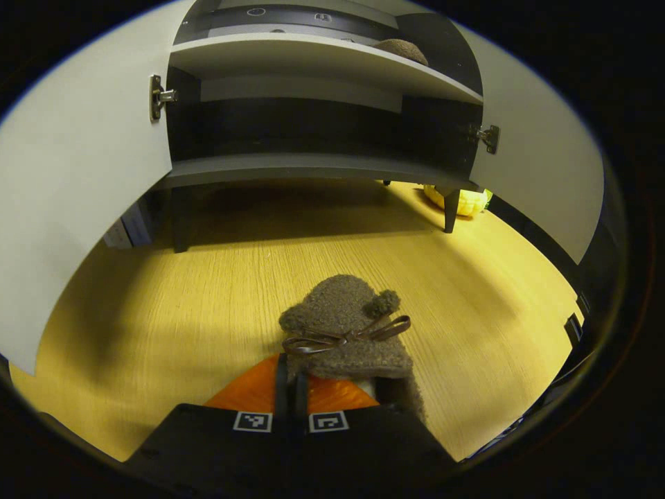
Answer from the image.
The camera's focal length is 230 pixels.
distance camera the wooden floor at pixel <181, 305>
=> The wooden floor at pixel <181, 305> sits about 185 mm away.
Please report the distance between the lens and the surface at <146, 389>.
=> 98 mm.
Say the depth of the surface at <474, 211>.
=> Approximately 437 mm.
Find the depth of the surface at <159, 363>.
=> I'd estimate 125 mm.
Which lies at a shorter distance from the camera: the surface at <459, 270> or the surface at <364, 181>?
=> The surface at <459, 270> is nearer.
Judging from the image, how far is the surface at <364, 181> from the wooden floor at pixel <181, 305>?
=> My estimate is 520 mm.
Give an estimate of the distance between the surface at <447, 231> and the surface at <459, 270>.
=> I get 118 mm.
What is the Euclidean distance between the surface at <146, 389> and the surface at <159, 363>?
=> Around 35 mm.
